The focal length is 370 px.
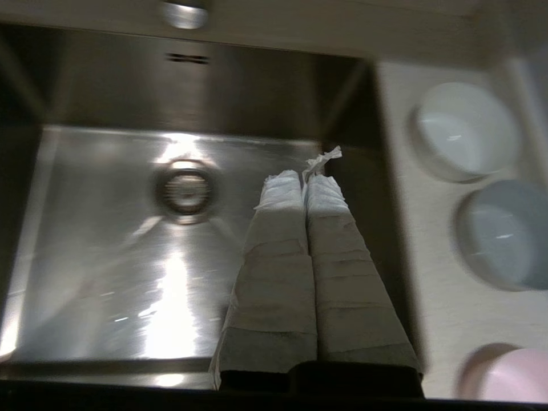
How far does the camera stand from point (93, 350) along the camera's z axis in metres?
0.506

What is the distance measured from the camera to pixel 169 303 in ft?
1.792

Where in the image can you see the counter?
[446,297]

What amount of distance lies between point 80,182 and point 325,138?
42.9 centimetres

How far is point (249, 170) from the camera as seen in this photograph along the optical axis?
66.0 centimetres

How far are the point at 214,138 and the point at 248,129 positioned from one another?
0.069m

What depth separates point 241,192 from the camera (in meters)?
0.641

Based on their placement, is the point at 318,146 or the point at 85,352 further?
the point at 318,146

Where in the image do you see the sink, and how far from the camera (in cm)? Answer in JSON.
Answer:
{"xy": [97, 274], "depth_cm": 54.9}

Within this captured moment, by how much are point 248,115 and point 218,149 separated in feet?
0.302

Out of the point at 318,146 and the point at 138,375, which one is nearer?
the point at 138,375

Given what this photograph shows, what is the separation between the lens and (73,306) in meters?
0.525

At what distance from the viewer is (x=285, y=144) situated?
69.0cm

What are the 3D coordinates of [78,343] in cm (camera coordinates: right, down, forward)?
(-27.5, 19.4, 50.7)

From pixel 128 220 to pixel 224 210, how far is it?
0.516 feet

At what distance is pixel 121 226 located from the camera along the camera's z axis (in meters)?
0.587

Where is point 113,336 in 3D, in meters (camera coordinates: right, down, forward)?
(-0.230, 0.187, 0.516)

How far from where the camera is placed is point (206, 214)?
2.020 feet
